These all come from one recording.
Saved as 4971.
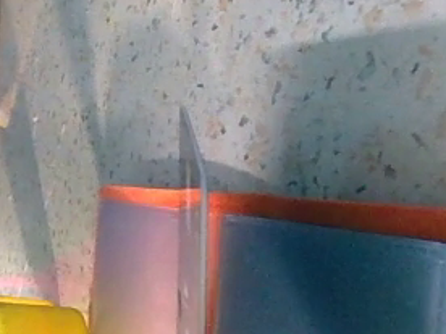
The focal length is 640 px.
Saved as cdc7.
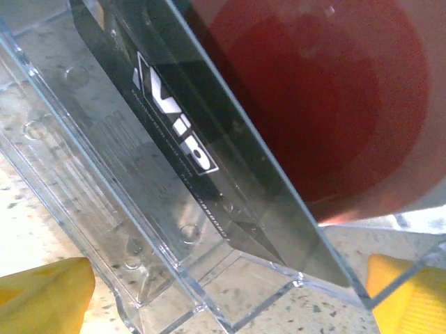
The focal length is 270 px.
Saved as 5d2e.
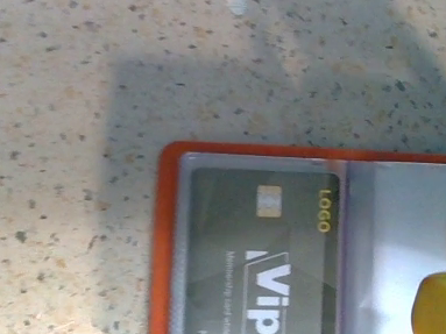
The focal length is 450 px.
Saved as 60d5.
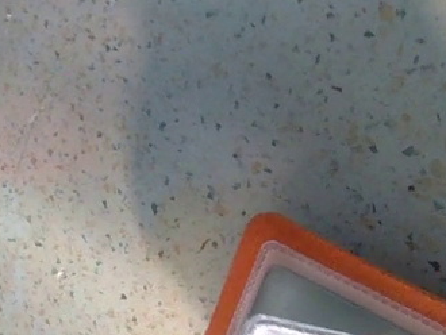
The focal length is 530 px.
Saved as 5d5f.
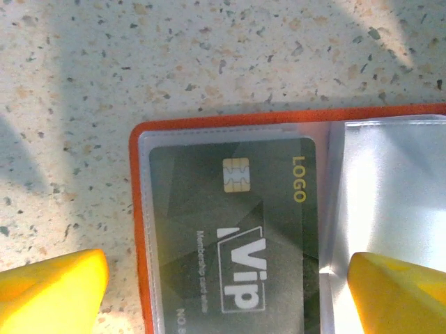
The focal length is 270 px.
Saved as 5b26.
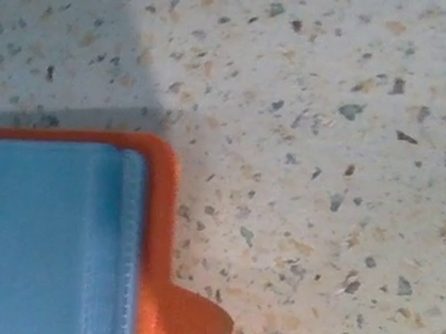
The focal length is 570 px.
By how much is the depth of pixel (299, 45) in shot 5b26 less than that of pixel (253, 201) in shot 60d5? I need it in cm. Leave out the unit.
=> 3.5
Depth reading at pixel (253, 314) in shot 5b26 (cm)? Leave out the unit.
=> 11.7
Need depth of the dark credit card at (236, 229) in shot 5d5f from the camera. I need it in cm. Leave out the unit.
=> 9.1
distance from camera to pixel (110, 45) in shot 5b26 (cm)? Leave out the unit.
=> 13.4
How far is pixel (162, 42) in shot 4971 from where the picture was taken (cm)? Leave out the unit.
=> 19.2
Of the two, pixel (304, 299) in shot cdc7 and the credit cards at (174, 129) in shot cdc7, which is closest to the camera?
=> credit cards at (174, 129) in shot cdc7
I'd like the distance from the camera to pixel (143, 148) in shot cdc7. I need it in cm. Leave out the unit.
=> 11.1
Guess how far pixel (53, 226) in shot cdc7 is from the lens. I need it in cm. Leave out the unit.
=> 10.3
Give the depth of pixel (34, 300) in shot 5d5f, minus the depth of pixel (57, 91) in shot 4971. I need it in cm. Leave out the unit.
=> -22.3
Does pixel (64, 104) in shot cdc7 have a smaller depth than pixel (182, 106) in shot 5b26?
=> yes
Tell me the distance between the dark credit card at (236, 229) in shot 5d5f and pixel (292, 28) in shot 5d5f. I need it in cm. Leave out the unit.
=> 7.3
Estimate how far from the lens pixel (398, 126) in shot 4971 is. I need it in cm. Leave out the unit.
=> 10.8
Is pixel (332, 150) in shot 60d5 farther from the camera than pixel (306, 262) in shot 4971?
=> yes
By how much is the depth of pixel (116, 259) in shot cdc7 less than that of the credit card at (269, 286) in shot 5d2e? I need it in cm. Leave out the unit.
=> 5.6
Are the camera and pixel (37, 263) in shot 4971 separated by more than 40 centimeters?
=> no
